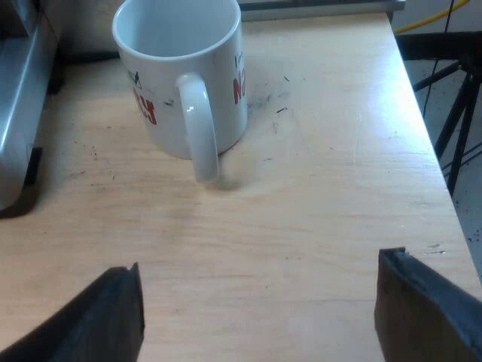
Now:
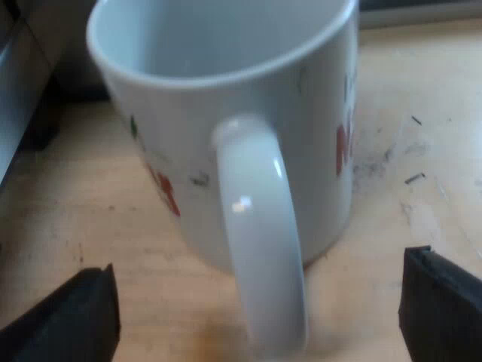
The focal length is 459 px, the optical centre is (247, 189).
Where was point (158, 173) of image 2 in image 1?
[146, 100]
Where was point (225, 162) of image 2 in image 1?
[182, 92]
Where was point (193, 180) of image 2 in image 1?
[166, 103]
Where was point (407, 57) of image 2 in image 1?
[285, 40]
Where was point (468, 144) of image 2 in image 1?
[311, 92]
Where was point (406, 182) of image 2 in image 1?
[277, 112]
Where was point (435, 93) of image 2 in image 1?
[298, 62]
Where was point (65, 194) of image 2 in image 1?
[78, 120]
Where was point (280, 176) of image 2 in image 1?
[206, 98]
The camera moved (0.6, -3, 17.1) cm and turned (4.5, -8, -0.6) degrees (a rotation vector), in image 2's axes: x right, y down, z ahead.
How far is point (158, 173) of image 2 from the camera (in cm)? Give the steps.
In image 1: (146, 100)
Lens distortion: small
Corrected for the turn = (146, 100) rotated by (-4.5, 8, 0.6) degrees = (213, 138)
Shift in x = 213 - 158 = 55 px
Pixels from centre = 213 - 247 = -34 px
Depth = (focal length · move right - pixels from centre · move ahead) / shift = (459 · 0.6 - (-34) · 17.1) / 55 = (275.4 - (-581.4)) / 55 = 856.8 / 55 = 15.6 cm
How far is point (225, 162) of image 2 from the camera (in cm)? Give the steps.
In image 1: (182, 92)
Lens distortion: small
Corrected for the turn = (182, 92) rotated by (-4.5, 8, 0.6) degrees = (248, 130)
Shift in y = 130 - 162 = -32 px
Pixels from centre = 130 - 189 = -59 px
Depth = (focal length · move down - pixels from centre · move ahead) / shift = (459 · (-3) - (-59) · 17.1) / (-32) = (-1377 - (-1008.9)) / (-32) = -368.1 / (-32) = 11.5 cm
